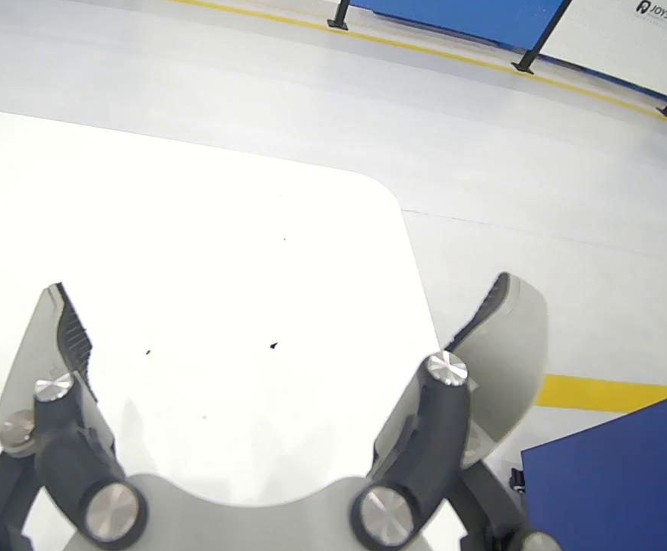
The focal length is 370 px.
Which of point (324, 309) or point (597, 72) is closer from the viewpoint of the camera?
point (324, 309)

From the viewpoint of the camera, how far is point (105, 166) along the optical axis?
0.33 m

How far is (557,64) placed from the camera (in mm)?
3154

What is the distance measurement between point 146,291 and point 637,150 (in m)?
3.27

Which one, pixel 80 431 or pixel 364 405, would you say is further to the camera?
pixel 364 405

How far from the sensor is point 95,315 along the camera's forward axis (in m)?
0.24

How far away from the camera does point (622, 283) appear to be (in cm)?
160.9

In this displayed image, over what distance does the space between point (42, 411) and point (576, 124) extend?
10.366 ft

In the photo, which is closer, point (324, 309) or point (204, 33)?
point (324, 309)

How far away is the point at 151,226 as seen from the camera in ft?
1.00

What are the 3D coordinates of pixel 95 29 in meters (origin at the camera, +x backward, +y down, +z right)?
(-1.708, -1.356, -1.288)

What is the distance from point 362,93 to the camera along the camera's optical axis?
199.0cm

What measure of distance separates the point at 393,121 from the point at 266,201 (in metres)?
1.72

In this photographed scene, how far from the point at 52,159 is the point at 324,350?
0.32m

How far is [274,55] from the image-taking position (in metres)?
2.00

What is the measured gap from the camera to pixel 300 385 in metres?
0.27

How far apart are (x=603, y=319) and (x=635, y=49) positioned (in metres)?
2.73

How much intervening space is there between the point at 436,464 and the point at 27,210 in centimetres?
36.1

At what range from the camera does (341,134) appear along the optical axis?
1.69m

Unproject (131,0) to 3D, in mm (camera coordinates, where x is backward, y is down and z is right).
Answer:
(-2028, -1770, -1275)

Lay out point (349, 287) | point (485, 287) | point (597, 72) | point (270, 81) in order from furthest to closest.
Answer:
point (597, 72) > point (270, 81) > point (485, 287) > point (349, 287)

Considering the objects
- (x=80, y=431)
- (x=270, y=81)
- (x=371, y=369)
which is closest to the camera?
(x=80, y=431)

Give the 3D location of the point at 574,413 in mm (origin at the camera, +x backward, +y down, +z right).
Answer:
(-1168, 400, 690)
